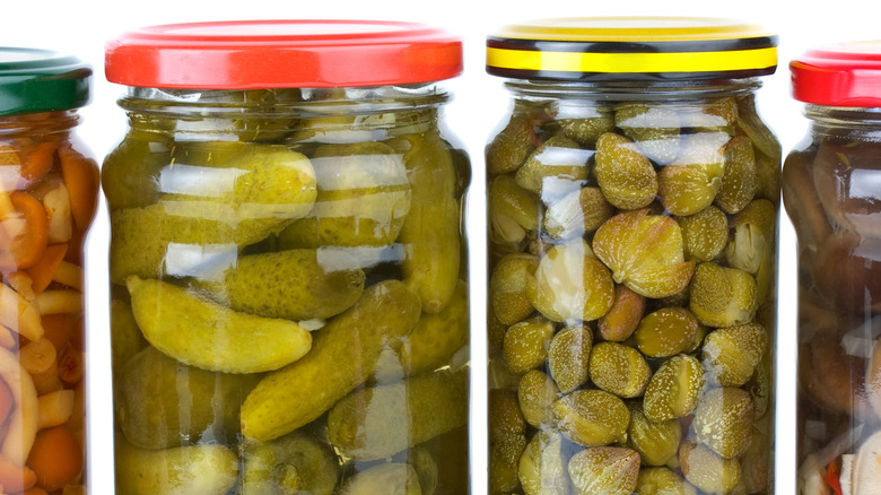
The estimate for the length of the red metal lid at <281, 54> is 7.9 cm.
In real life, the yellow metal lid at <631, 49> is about 6.5 cm long.
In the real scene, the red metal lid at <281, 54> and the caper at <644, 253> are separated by 9.3 cm, point to point.
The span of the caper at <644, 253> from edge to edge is 1.8 cm.
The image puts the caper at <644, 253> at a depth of 45.4 cm.
